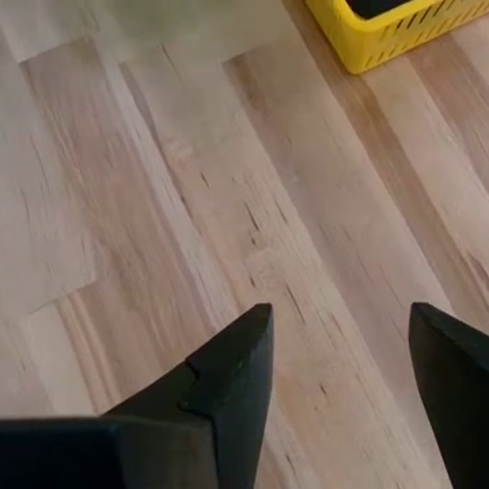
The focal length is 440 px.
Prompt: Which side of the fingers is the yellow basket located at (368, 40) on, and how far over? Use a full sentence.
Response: The horizontal offset in the image from the tool tip to the yellow basket located at (368, 40) is 14 millimeters to the right.

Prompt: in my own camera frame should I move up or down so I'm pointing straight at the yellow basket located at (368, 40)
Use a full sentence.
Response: In this camera frame, the fingers aim at the yellow basket located at (368, 40) once they move up.

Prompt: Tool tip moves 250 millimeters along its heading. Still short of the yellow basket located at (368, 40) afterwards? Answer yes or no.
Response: no

